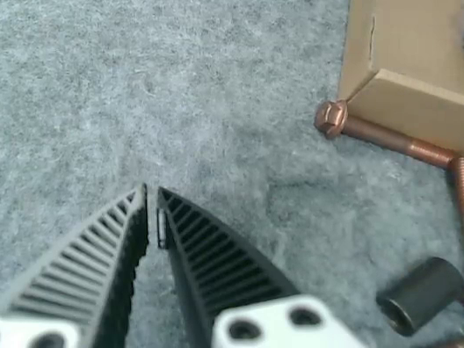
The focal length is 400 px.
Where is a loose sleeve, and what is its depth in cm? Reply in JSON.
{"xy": [421, 303], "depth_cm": 15.9}
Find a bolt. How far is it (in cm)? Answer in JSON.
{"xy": [387, 137], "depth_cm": 20.1}
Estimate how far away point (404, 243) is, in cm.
18.3
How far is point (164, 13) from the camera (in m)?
0.221
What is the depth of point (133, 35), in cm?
21.1
